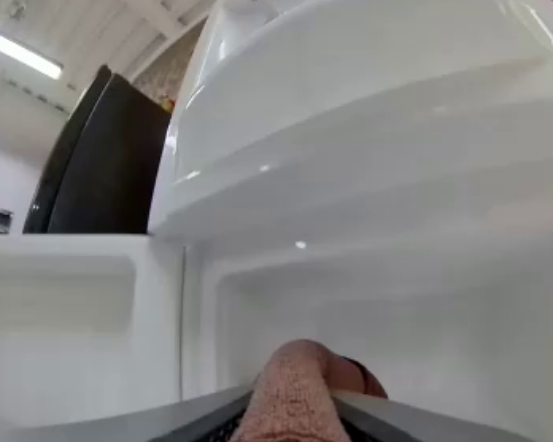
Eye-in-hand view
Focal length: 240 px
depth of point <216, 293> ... 16.1 cm
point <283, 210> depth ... 13.4 cm
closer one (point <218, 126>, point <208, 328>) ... point <218, 126>
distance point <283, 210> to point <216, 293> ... 7.7 cm
